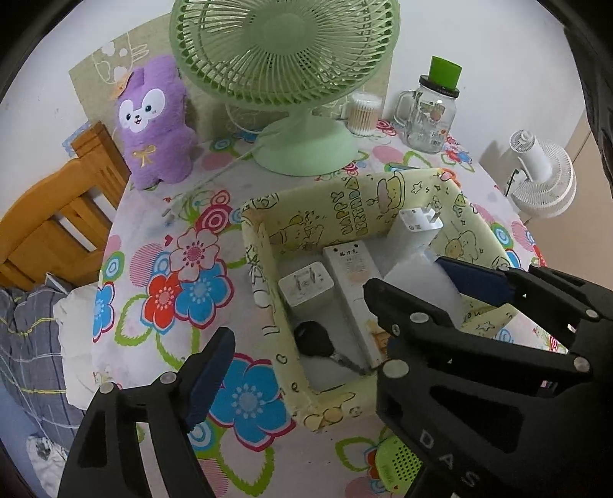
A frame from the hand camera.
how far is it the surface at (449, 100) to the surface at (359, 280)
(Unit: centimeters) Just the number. 34.2
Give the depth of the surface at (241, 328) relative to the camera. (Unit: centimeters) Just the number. 21.9
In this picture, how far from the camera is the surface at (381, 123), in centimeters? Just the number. 41.2
